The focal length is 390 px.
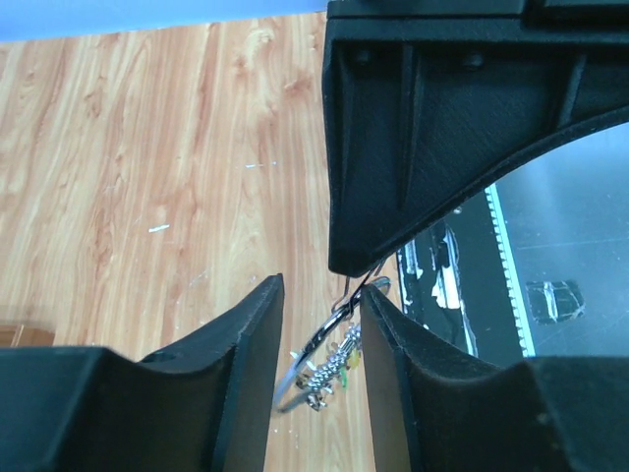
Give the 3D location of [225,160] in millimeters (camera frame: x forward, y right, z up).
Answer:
(522, -129, 107)

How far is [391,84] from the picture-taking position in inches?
4.28

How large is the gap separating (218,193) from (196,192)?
1.21 inches

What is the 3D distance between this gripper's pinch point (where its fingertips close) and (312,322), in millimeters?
289

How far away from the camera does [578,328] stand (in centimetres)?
40.2

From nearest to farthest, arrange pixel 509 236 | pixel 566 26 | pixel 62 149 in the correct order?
pixel 566 26, pixel 509 236, pixel 62 149

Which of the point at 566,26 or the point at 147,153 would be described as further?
the point at 147,153

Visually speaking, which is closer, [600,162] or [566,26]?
[566,26]

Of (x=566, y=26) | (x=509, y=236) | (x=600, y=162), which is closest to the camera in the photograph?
(x=566, y=26)

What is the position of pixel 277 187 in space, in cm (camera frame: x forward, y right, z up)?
(50.0, -5.6, 6.8)

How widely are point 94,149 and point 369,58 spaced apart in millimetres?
561

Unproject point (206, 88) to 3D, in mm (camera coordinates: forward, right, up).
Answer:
(577, -172, 229)

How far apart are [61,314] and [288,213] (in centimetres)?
29.6

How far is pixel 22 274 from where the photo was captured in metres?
0.48

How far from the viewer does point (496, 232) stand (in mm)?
451

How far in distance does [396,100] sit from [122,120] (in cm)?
57.1

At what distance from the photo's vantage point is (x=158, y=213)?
497mm

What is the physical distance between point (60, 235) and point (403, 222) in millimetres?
523

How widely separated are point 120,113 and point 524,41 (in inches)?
24.18

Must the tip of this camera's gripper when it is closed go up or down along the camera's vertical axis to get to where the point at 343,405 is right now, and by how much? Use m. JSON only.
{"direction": "down", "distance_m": 0.152}

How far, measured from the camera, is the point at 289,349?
0.42 metres

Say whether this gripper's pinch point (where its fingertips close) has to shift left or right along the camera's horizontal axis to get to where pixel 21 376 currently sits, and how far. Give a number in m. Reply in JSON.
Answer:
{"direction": "left", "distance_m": 0.025}

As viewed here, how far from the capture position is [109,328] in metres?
0.44

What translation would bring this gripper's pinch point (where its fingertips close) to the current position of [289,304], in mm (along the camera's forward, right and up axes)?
(288, -35, -55)

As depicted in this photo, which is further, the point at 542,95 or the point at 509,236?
the point at 509,236

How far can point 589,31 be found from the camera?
79mm

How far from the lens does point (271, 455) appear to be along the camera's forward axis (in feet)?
1.24
